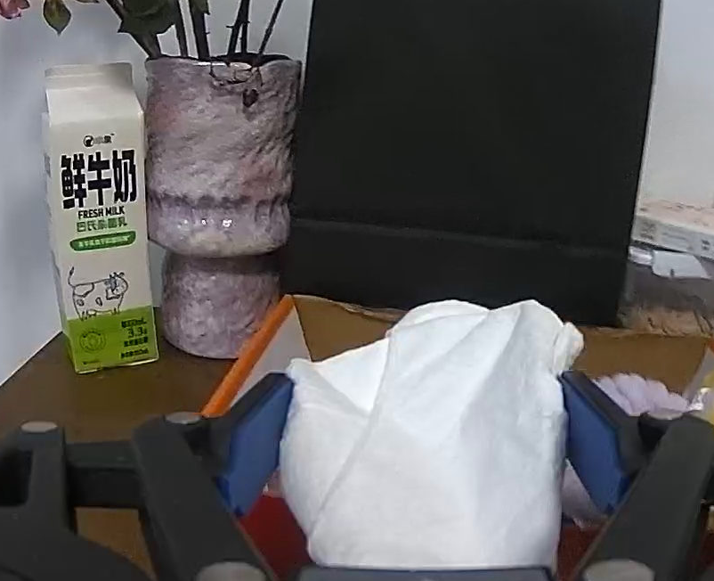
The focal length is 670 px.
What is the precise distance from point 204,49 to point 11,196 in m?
0.334

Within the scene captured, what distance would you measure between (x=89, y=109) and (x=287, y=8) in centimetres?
20.8

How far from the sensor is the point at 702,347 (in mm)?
466

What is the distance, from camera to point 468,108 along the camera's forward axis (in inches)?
18.03

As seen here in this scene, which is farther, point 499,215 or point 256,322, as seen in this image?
point 256,322

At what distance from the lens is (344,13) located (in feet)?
1.469

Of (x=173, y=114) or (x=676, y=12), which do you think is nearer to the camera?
(x=173, y=114)

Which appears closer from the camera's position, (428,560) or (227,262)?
(428,560)

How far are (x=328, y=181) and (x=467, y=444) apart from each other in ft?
1.270

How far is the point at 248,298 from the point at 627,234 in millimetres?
302

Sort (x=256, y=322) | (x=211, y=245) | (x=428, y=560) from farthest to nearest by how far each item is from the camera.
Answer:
(x=256, y=322)
(x=211, y=245)
(x=428, y=560)

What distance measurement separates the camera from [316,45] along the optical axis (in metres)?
0.457

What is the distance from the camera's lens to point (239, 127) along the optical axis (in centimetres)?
47.4

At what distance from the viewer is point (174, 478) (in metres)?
0.086

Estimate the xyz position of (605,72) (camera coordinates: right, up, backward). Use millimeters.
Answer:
(175, 153, -429)

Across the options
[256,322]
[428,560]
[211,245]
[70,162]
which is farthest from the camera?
[256,322]

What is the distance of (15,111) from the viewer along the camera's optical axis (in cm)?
61.7

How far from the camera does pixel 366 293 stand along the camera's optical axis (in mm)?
512

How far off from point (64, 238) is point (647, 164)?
19.85 inches

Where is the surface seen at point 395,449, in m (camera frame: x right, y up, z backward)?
(0.007, -0.030, -0.121)

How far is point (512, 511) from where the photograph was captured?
113 millimetres

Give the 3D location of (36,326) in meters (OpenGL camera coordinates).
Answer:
(-0.369, -0.048, -0.703)
